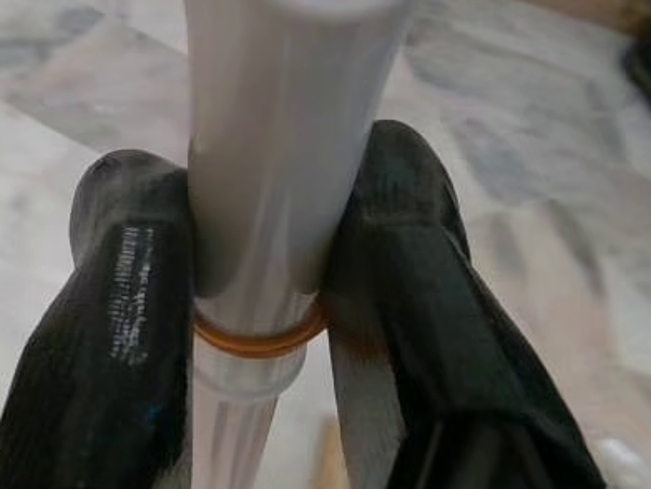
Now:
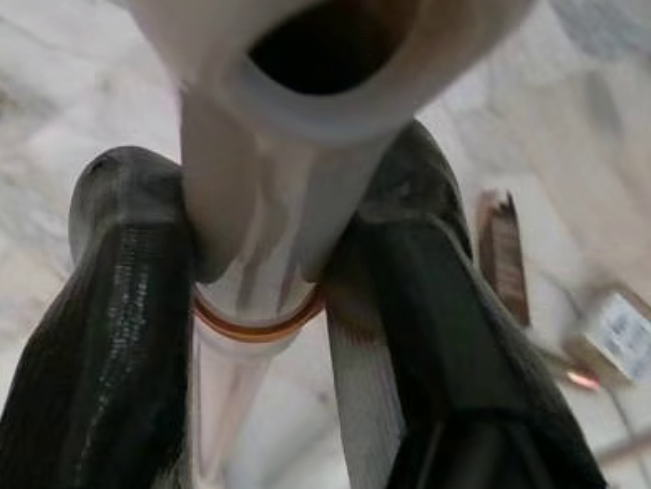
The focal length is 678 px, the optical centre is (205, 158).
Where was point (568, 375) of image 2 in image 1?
out of view
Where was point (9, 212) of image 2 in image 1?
out of view
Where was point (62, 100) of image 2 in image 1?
out of view
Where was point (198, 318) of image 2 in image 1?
on the gripper
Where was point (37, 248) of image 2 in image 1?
out of view
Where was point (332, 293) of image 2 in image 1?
on the gripper
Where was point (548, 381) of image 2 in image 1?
on the gripper
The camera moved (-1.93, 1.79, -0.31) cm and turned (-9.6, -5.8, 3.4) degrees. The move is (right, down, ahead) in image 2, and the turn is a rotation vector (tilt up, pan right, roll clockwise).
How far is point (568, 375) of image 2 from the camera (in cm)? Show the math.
Match in image 1: out of view, so can't triangulate
Estimated depth ≈ 86.8 cm
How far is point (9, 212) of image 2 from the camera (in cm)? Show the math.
Match in image 1: out of view, so can't triangulate
Estimated depth ≈ 83.9 cm
